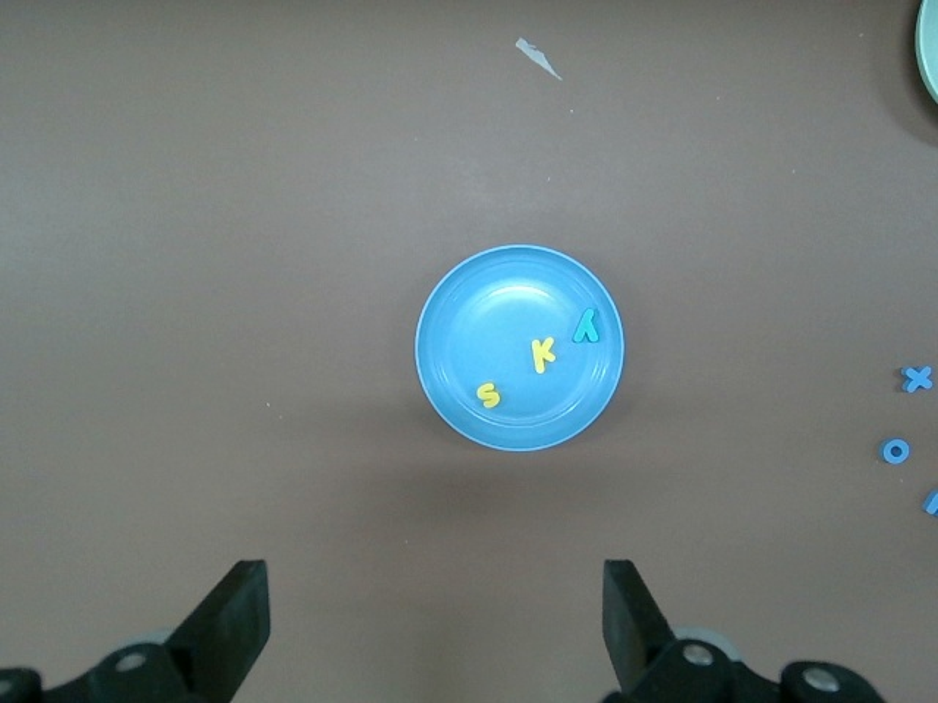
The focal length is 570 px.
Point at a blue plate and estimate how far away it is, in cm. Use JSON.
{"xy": [519, 347], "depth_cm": 55.6}
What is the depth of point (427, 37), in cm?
53.0
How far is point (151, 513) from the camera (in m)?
0.599
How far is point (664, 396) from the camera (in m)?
0.564
